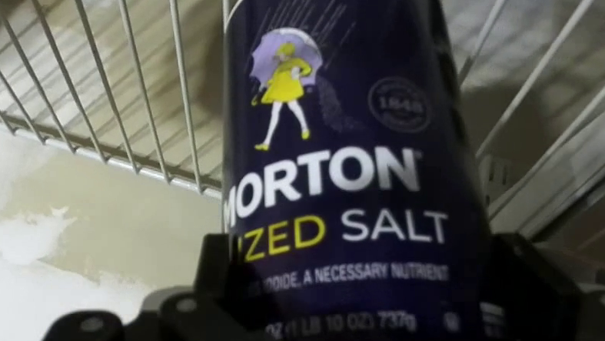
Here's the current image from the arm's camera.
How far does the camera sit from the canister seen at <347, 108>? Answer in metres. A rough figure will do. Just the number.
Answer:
0.15
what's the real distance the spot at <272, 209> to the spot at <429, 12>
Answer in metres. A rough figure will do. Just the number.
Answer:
0.08
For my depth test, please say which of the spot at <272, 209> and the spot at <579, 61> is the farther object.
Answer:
spot at <579, 61>
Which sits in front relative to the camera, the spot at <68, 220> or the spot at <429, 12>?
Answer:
spot at <429, 12>
